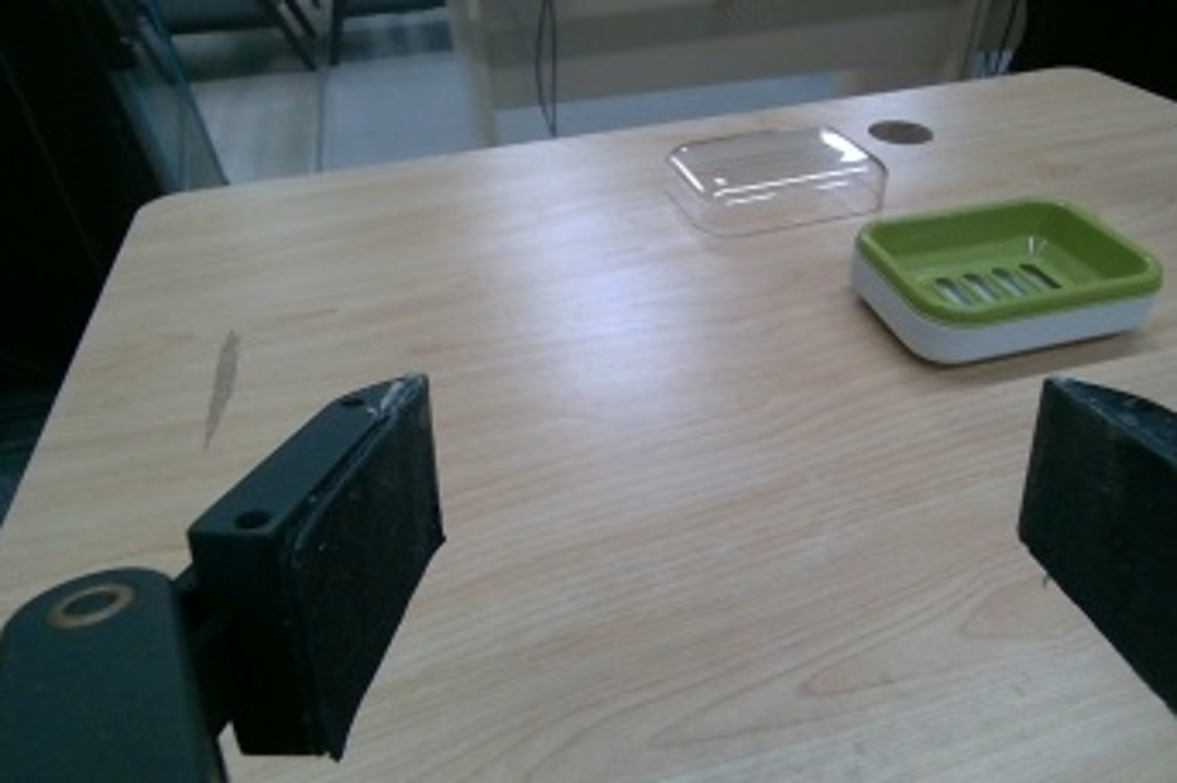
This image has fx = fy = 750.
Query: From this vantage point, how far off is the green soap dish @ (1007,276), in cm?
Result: 39.5cm
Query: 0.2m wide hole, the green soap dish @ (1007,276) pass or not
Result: yes
